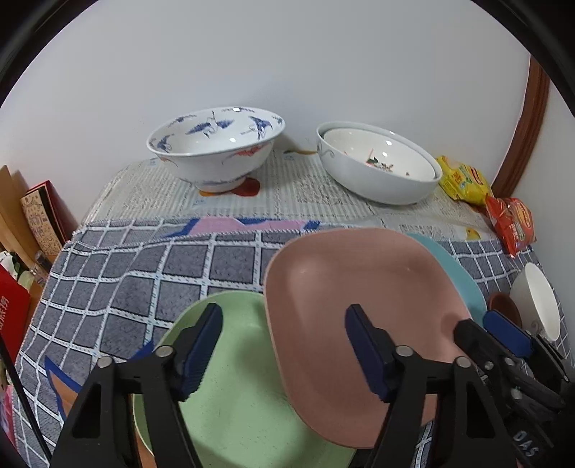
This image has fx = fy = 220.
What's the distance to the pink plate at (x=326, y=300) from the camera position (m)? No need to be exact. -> 0.15 metres.
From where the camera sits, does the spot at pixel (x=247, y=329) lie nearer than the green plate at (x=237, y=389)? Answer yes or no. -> No.
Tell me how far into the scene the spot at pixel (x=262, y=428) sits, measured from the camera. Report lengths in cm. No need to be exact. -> 11 centimetres.
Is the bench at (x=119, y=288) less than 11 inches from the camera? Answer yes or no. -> Yes.
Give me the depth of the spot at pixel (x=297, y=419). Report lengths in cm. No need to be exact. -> 12 centimetres.
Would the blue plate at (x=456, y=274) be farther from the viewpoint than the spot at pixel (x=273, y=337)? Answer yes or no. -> Yes.
